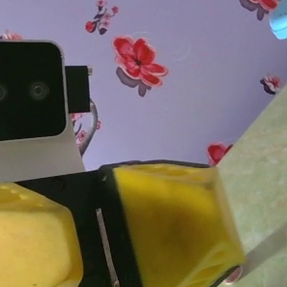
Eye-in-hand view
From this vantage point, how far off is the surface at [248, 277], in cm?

Estimated at 43 centimetres.

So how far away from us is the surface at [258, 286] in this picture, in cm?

Looks like 41 centimetres.

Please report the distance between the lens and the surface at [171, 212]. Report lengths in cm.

The camera is 12 centimetres from the surface at [171, 212].

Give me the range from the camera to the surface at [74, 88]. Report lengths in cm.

Around 18 centimetres.

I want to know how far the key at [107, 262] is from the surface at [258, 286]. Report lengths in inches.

Straight line: 12 inches.

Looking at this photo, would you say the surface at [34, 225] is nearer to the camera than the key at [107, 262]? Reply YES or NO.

YES

